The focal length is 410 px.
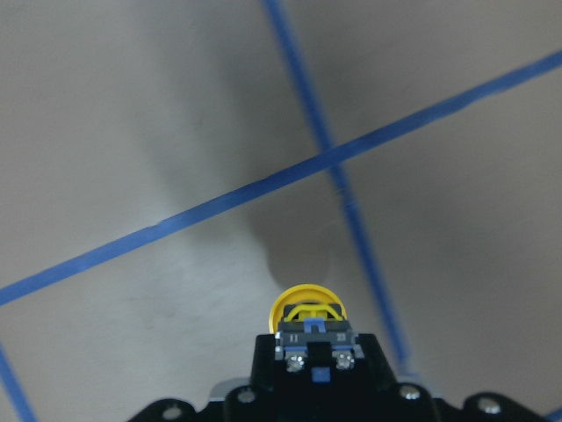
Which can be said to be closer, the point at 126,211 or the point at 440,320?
the point at 126,211

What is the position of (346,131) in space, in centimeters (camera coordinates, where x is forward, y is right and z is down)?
(26.4, 4.1, -5.3)

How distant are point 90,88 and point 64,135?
0.108ft

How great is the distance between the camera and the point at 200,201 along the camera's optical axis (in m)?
0.260

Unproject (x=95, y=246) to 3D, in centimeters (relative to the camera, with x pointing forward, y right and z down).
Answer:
(25.6, -11.8, 2.1)

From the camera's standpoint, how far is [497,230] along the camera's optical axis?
280 mm

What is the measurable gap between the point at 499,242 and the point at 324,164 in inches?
5.26

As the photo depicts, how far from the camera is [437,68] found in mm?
265

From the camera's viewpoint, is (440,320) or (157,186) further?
(440,320)

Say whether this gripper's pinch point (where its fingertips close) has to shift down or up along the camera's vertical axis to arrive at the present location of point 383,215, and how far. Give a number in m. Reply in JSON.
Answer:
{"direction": "up", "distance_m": 0.055}

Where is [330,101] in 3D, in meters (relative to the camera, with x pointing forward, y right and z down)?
(0.261, 0.030, -0.071)

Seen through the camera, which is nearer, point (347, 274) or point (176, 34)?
point (176, 34)

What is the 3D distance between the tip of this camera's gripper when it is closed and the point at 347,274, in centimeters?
11.8

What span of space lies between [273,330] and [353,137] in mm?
137

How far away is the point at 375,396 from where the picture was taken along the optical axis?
4.75 inches

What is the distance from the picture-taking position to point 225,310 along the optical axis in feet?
0.879

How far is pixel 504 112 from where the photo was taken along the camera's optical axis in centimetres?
27.2

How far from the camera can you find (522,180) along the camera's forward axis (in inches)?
10.95

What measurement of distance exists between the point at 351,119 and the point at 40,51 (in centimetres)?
19.4

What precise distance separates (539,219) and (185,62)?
0.259 meters

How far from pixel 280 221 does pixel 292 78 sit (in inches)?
3.58

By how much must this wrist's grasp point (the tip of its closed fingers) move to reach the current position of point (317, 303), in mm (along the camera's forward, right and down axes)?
(18, 2, -18)

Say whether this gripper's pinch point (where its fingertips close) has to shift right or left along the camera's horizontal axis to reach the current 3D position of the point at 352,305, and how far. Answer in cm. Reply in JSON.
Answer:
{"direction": "right", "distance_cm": 3.4}

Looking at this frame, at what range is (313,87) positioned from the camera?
0.852 ft

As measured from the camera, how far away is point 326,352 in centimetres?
13.5
